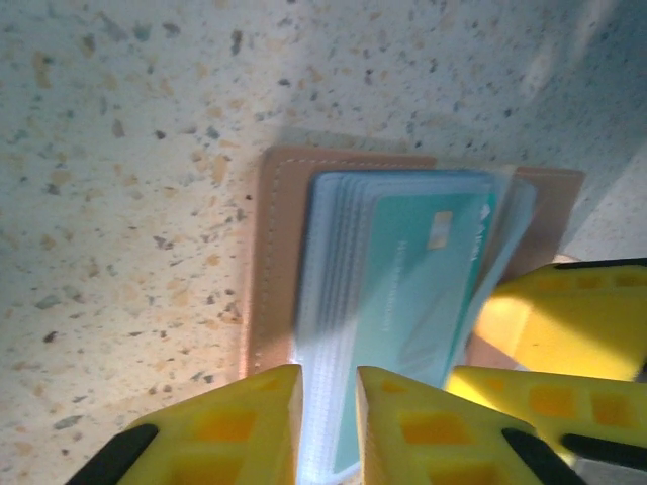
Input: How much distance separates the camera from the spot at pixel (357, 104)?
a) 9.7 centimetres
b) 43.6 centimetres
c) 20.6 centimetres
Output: a
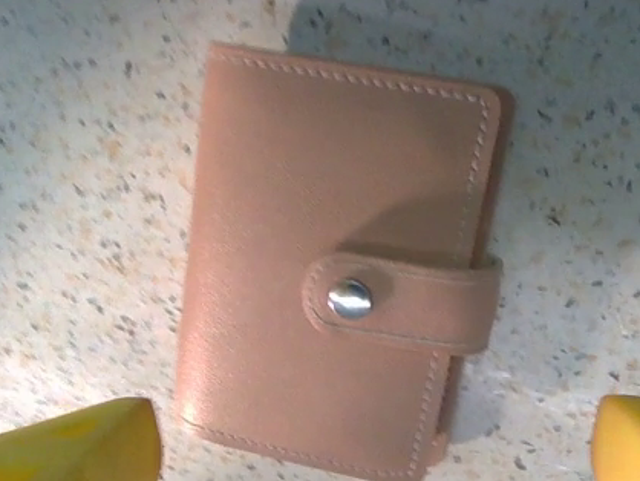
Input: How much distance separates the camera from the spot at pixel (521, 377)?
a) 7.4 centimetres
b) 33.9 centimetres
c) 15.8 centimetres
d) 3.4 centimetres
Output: c
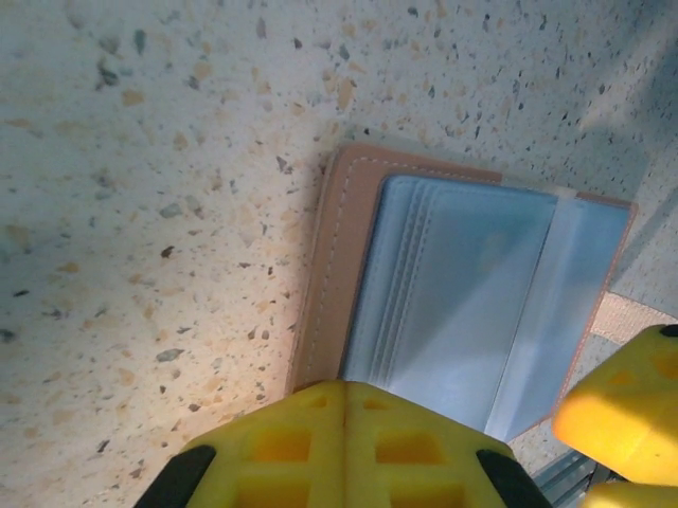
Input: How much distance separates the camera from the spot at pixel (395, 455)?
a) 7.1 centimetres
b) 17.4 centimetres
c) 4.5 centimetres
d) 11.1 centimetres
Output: a
